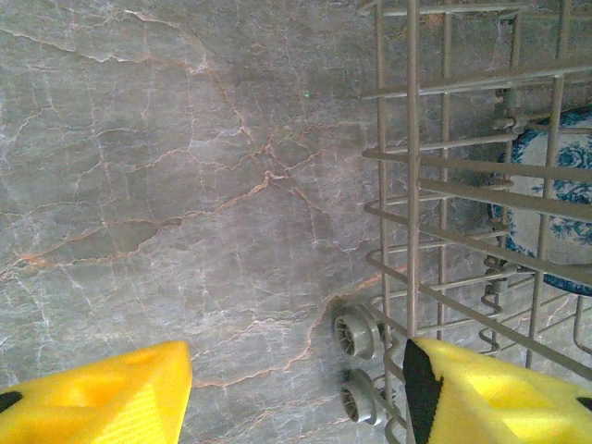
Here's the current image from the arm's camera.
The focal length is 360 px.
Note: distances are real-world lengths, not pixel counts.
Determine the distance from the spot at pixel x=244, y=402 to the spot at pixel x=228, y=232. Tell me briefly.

Around 11.5 cm.

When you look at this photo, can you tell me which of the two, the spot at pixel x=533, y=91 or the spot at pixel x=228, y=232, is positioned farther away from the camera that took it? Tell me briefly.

The spot at pixel x=533, y=91 is further away.

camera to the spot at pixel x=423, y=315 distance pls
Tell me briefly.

28.7 cm or so.

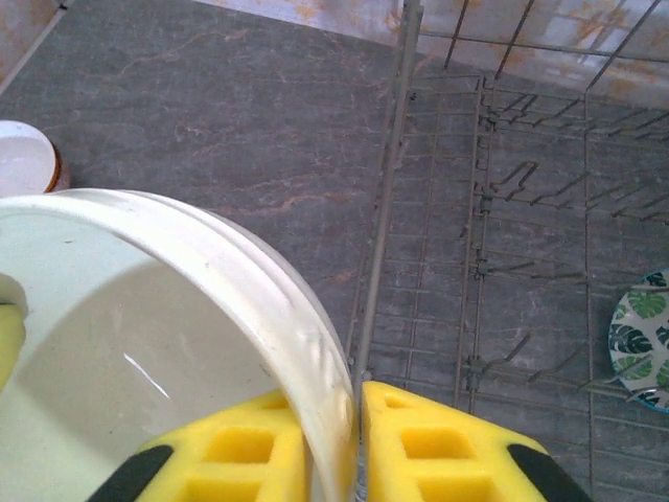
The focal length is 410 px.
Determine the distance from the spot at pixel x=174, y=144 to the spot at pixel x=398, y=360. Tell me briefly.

Around 38.8 cm.

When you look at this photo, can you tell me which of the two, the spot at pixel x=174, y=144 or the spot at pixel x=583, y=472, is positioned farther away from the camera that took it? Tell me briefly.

The spot at pixel x=174, y=144 is further away.

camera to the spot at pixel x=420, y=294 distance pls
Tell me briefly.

44.9 cm or so.

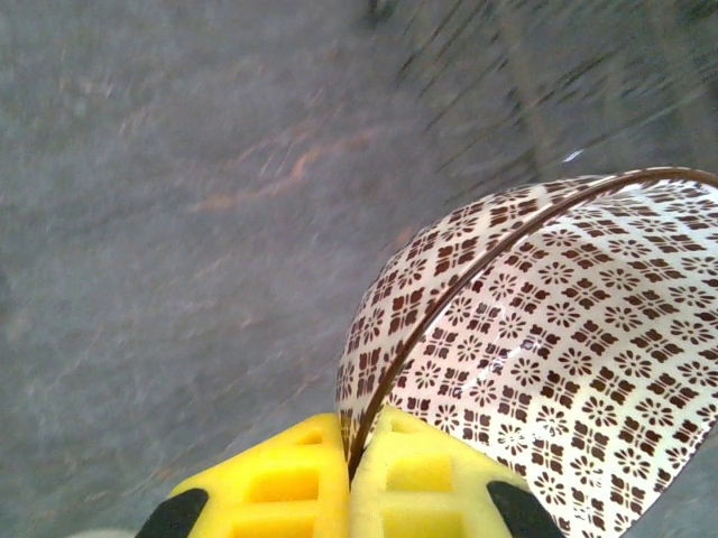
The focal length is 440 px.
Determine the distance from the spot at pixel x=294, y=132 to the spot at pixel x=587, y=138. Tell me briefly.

Around 34.0 cm.

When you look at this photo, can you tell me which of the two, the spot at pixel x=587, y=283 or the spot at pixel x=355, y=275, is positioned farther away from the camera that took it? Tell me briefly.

The spot at pixel x=355, y=275 is further away.

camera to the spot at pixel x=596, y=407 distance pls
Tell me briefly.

14.0 cm or so.

